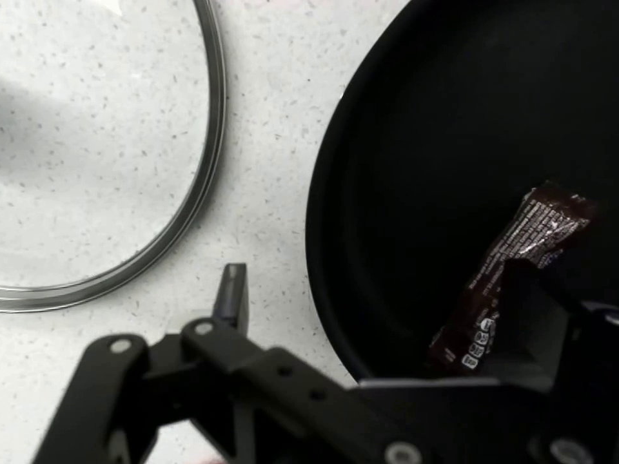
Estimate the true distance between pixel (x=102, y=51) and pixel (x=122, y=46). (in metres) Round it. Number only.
0.01

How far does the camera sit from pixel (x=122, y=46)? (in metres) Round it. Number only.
0.24

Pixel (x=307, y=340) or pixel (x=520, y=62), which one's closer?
pixel (x=520, y=62)

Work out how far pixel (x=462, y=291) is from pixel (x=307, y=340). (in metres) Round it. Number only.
0.10

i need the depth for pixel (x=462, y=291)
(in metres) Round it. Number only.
0.27

